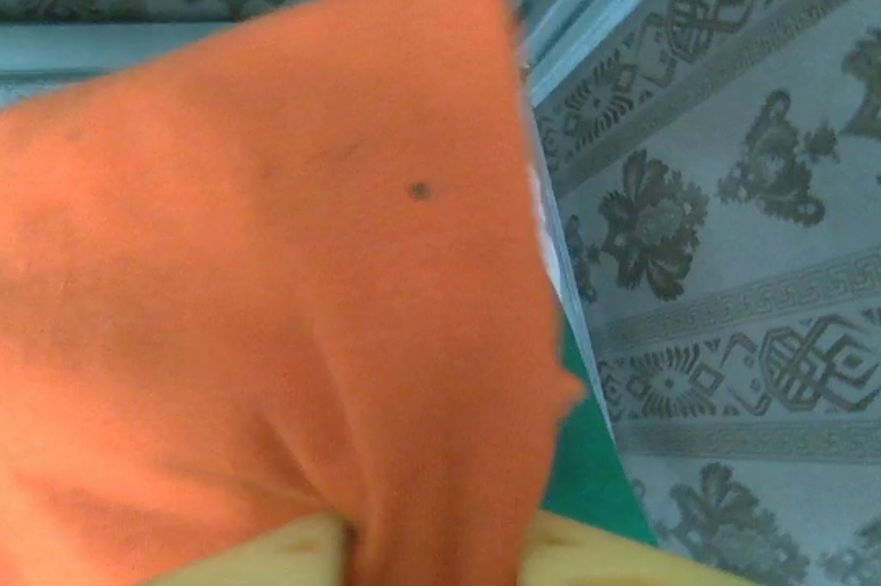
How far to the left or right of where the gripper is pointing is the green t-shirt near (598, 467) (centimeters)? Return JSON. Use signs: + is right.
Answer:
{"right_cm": 5.7}
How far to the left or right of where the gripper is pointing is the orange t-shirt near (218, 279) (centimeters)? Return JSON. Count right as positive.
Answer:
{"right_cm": -3.5}
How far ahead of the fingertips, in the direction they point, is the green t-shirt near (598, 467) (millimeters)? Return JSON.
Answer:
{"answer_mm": 92}
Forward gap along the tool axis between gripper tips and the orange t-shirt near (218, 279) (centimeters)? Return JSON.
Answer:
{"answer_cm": 3.1}
